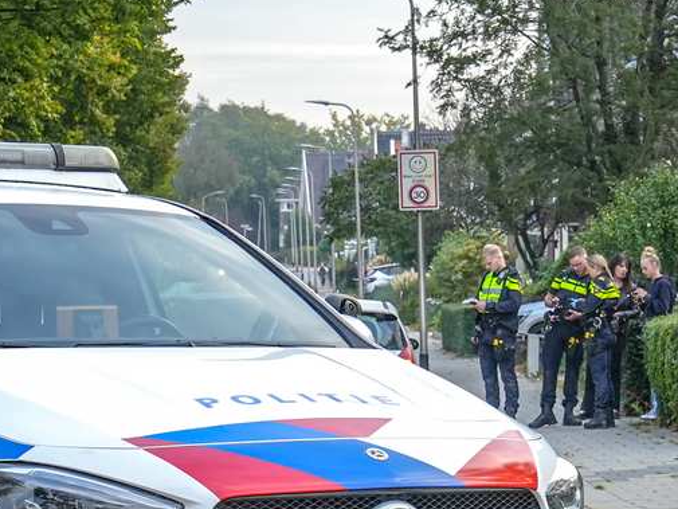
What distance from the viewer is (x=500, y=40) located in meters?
50.6

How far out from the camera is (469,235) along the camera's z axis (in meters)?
59.7

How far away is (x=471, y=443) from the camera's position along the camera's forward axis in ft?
22.4

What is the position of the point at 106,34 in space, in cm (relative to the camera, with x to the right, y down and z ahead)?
(-409, -387, 4258)

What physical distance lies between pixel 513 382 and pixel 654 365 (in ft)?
8.96

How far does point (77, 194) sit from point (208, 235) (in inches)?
19.2

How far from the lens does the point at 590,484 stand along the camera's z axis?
19.4 meters

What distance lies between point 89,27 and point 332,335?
2760 centimetres

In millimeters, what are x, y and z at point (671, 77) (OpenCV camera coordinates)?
(6948, -3693, 49980)

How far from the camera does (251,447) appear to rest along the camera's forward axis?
6.48 meters

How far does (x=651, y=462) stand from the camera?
20.9 m

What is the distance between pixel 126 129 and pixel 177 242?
164 feet

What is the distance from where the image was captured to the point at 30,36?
32.7m

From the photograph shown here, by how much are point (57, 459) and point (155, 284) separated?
1.53 meters

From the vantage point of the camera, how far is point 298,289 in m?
8.32

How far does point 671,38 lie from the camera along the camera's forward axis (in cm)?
5006

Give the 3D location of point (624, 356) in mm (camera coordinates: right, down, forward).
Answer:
(3131, 1114, 26072)

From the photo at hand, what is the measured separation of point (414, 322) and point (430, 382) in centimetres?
5813
